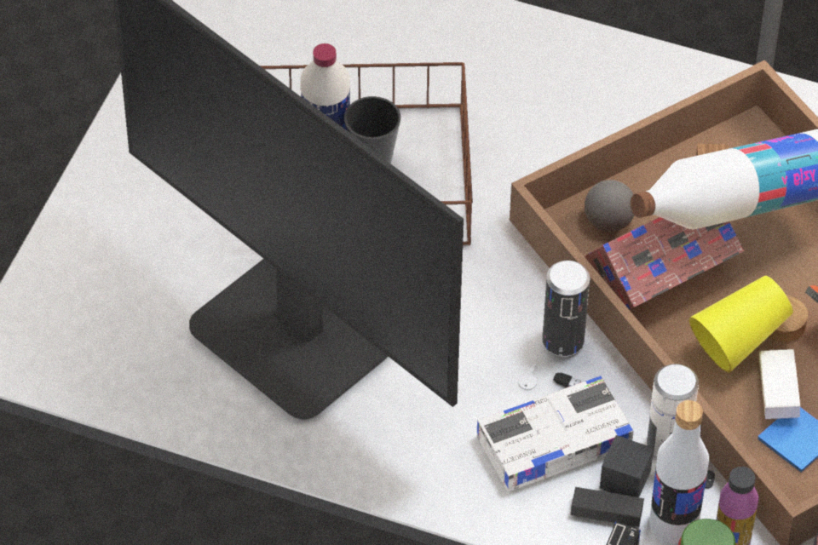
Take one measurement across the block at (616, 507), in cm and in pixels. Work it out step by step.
Real span ~ 8.3 cm
Opposite edges: (573, 500), (641, 512)
Apparent span = sqrt((641 - 573)**2 + (512 - 500)**2) = 69 px
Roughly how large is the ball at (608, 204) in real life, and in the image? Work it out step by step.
Real span ~ 6.4 cm
Opposite edges: (608, 180), (610, 231)
Apparent span = sqrt((610 - 608)**2 + (231 - 180)**2) = 51 px
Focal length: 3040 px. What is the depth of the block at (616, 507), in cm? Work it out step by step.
Depth = focal length * real span / apparent span = 3040 * 8.3 / 69 = 365.7 cm
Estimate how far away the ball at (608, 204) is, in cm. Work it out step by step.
Depth = focal length * real span / apparent span = 3040 * 6.4 / 51 = 381.5 cm
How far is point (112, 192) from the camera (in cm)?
395.0
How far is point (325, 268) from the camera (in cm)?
361.3
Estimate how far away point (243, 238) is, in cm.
372.7
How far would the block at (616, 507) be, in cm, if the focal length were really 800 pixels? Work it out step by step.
Depth = focal length * real span / apparent span = 800 * 8.3 / 69 = 96.2 cm
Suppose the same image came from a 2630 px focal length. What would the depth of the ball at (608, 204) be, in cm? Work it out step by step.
Depth = focal length * real span / apparent span = 2630 * 6.4 / 51 = 330.0 cm
